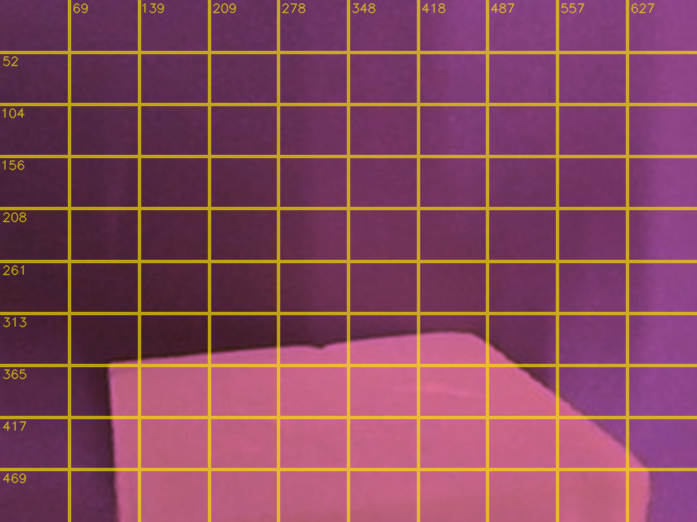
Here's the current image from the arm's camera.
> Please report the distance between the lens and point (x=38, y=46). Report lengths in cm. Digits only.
16.8
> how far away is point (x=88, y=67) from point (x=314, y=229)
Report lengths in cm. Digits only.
4.5
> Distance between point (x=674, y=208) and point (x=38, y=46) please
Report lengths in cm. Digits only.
10.9
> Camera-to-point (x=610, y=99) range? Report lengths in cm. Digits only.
17.0
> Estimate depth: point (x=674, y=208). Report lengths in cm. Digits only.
17.4
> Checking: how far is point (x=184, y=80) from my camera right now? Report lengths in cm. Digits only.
16.9
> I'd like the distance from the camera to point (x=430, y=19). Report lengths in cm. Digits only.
16.7
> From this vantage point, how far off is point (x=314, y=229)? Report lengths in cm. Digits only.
17.5
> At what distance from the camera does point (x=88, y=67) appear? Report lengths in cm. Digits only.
16.9
